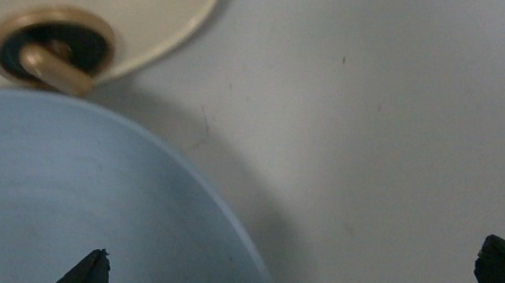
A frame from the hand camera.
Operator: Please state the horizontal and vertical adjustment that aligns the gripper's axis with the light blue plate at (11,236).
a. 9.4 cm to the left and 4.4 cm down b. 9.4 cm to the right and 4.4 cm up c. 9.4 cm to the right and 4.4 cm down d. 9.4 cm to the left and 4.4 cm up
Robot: a. 9.4 cm to the left and 4.4 cm down
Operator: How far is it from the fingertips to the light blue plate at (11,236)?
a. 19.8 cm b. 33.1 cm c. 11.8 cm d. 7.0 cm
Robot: c. 11.8 cm
